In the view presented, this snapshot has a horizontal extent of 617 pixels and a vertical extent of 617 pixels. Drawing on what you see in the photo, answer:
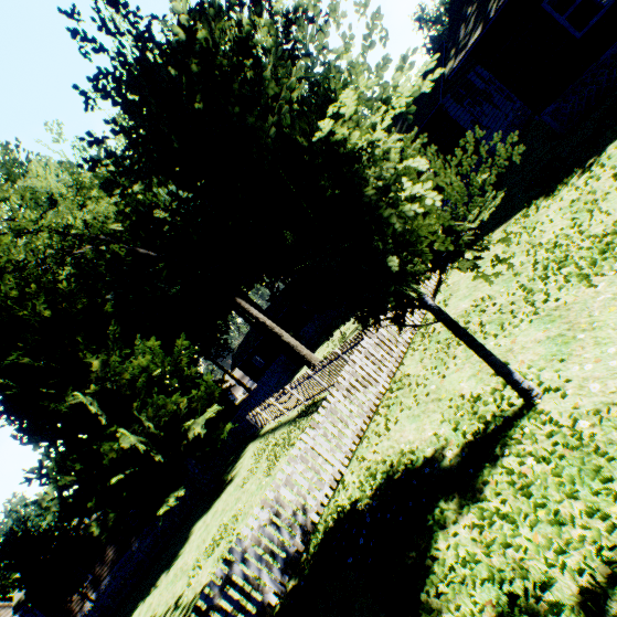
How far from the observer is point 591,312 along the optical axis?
5033 mm

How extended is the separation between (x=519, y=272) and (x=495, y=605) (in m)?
6.35

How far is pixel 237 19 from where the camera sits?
314cm

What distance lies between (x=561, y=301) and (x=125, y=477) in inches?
789

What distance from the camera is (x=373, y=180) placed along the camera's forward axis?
312 cm

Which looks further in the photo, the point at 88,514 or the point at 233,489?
the point at 88,514

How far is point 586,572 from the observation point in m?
2.80

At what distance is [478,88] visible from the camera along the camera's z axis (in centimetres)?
2102

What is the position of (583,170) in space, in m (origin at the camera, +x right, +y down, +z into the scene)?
(6.90, -3.45, 8.98)

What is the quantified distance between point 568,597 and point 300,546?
17.0 feet

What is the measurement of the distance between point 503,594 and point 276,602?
4.78m

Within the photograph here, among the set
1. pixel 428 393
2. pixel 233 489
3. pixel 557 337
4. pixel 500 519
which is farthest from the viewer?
pixel 233 489

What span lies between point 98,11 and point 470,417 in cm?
724

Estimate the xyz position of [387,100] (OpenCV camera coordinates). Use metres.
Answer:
(0.85, -2.21, 3.83)

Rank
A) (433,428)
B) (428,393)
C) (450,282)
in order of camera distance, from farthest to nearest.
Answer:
(450,282)
(428,393)
(433,428)

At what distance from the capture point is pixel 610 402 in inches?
149

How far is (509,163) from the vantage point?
55.8ft

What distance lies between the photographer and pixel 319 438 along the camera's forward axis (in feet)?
26.1

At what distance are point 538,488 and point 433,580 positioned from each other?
151 cm

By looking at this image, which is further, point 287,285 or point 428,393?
point 428,393

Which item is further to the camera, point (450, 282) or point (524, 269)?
point (450, 282)

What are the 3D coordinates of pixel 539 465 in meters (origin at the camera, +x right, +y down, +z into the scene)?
(2.60, 1.77, 3.95)

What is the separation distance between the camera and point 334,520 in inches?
263
